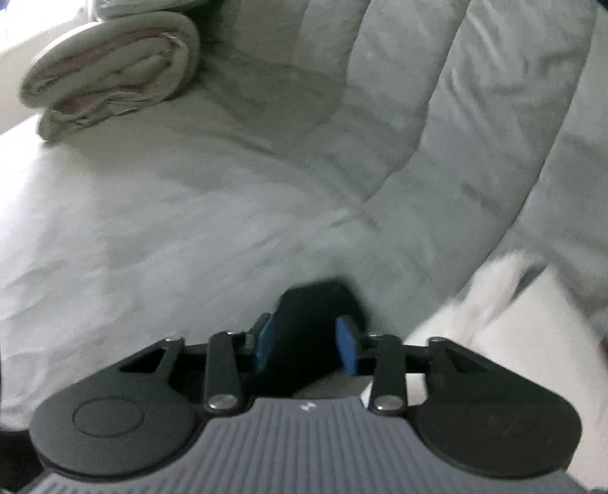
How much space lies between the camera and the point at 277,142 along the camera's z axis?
401 millimetres

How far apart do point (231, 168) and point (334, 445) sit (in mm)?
367

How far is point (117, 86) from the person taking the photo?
1.655 ft

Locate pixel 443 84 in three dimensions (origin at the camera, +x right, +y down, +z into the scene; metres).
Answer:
(0.153, -0.188, 0.247)

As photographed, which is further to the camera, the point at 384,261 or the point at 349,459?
the point at 384,261

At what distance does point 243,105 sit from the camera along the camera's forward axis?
19.14 inches

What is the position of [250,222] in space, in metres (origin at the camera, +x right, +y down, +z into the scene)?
(-0.059, -0.032, 0.300)

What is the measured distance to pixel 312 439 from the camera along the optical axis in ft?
0.155

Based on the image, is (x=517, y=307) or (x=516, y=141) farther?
(x=516, y=141)

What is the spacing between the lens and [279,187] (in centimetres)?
33.7

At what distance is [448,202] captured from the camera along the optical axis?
10.85 inches

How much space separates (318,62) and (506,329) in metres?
0.425

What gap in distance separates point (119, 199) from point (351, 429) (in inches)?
15.07

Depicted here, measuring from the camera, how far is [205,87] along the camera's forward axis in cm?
58.1

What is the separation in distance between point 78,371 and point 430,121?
0.437 m

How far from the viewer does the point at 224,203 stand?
0.318 m

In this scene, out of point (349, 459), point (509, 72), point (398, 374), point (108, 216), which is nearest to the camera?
point (349, 459)
